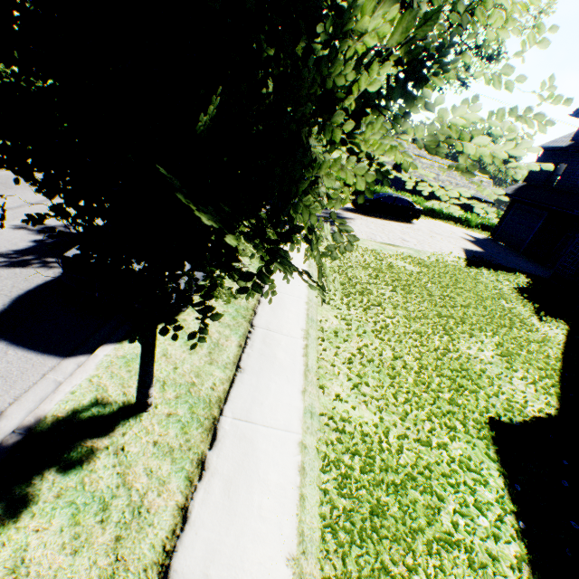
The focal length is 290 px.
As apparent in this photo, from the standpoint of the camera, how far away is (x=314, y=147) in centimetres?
174

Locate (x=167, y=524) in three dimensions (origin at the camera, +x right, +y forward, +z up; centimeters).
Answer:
(-120, 286, -232)

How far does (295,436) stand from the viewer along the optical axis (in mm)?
4098

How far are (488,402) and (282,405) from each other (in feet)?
14.3

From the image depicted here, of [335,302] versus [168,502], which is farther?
[335,302]

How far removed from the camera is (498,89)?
1.45m

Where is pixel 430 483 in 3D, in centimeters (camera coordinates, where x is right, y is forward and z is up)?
(197, 405, -272)

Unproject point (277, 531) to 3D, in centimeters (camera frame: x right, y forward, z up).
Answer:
(-13, 306, -256)

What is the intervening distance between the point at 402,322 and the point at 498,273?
840 cm

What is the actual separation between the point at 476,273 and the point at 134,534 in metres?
14.8

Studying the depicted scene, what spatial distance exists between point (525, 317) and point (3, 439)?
12.8 metres

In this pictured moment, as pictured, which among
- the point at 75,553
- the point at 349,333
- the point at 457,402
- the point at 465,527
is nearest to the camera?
the point at 75,553

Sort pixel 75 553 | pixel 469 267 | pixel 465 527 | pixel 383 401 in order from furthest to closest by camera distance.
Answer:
1. pixel 469 267
2. pixel 383 401
3. pixel 465 527
4. pixel 75 553

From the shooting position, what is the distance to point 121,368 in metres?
4.27

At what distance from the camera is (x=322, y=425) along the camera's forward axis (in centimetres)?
450

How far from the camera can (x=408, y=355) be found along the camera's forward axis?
22.3 ft

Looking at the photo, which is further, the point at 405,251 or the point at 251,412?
the point at 405,251

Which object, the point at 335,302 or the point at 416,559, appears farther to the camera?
the point at 335,302

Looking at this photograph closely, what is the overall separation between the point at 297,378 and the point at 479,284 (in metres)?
10.6

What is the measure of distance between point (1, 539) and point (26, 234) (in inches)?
267

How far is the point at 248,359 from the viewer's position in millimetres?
5168

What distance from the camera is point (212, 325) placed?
571cm

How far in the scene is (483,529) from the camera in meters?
3.70
